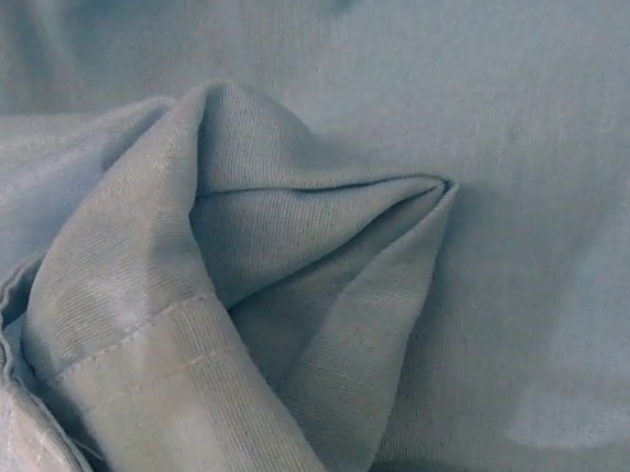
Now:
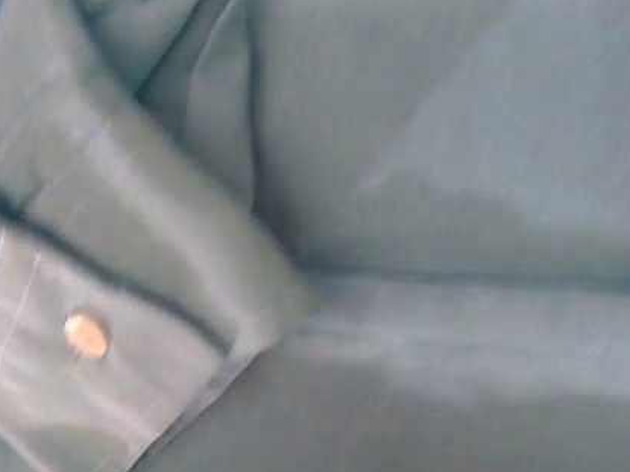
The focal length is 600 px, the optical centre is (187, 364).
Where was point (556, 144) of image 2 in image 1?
out of view
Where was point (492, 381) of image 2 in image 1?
out of view
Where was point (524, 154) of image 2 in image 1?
out of view
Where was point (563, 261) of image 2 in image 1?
out of view
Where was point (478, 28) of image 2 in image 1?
out of view
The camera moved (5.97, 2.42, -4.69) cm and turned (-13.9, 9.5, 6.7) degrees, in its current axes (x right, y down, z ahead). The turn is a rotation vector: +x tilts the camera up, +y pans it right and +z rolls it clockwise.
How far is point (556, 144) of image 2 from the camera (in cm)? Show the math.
In image 1: out of view, so can't triangulate
Estimated depth ≈ 11.8 cm
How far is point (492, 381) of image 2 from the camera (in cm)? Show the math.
In image 1: out of view, so can't triangulate
Estimated depth ≈ 13.2 cm
